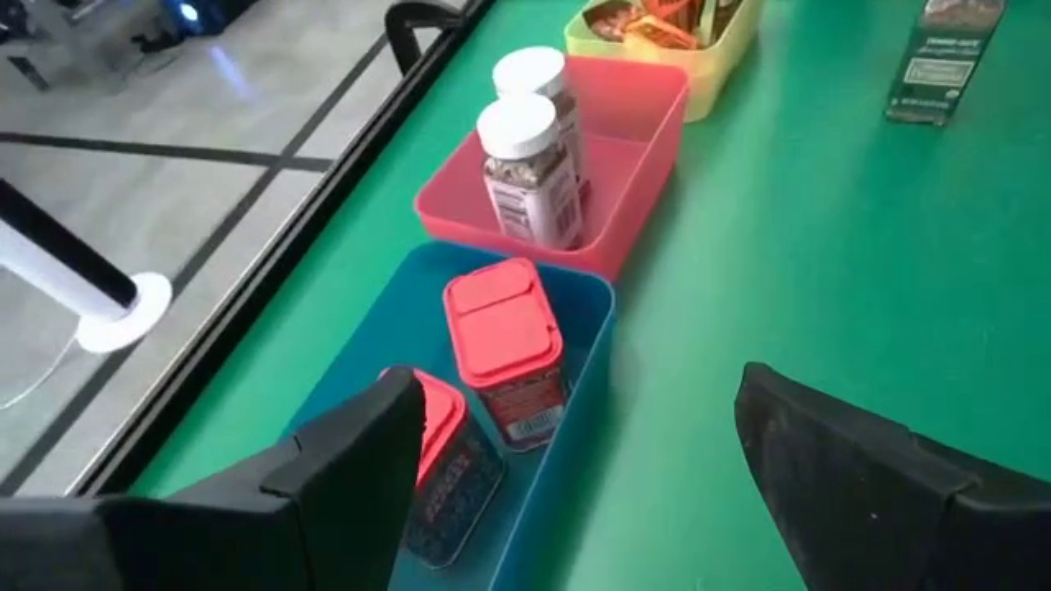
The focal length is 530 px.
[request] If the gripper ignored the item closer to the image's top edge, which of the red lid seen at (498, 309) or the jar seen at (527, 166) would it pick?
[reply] the red lid
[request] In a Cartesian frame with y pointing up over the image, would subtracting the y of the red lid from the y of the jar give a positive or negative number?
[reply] positive
